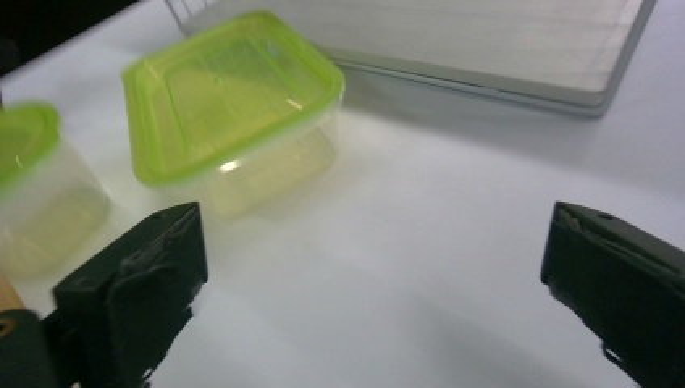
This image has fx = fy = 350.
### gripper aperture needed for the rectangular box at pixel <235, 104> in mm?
110 millimetres.

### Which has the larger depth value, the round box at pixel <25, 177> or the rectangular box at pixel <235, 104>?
The rectangular box.

